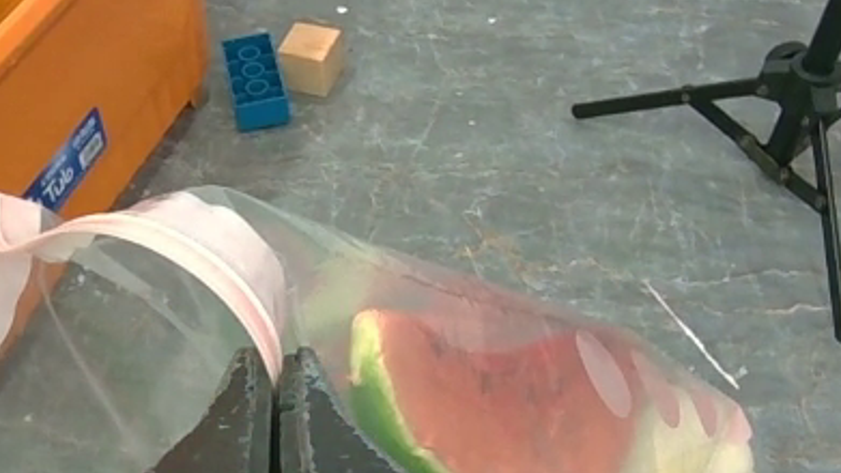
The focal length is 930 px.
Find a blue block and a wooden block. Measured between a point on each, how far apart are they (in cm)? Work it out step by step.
Blue block: pixel (263, 108), depth ≈ 53.3 cm
Wooden block: pixel (315, 59), depth ≈ 53.7 cm
Offset across the image ≈ 4.2 cm
Depth offset = 53.7 - 53.3 = 0.4 cm
Straight-line distance = √(offset across the image² + depth offset²) = √(4.2² + 0.4²) = 4.2 cm
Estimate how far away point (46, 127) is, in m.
0.412
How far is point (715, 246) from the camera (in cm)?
46.3
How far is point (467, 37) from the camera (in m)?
0.583
